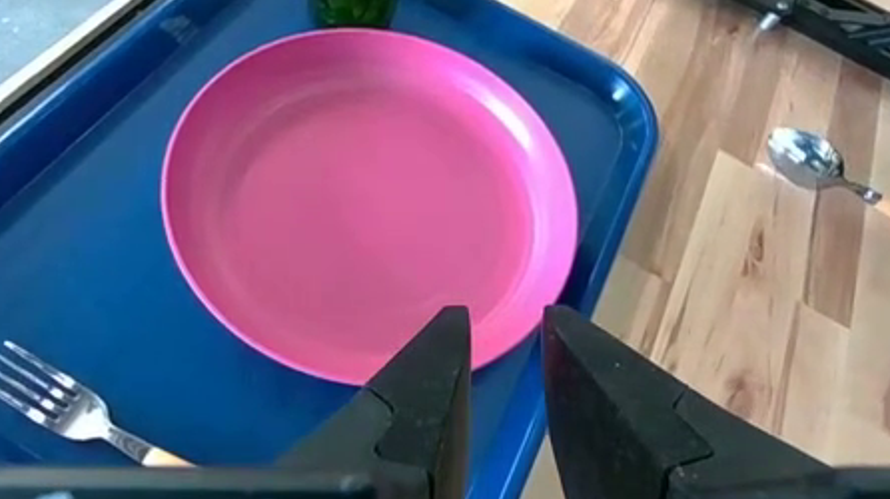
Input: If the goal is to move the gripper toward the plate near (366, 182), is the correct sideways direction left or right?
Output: left
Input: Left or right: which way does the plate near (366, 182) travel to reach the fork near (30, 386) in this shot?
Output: left
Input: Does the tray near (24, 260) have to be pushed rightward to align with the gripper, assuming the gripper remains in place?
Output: yes
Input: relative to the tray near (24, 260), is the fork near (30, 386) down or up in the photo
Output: down
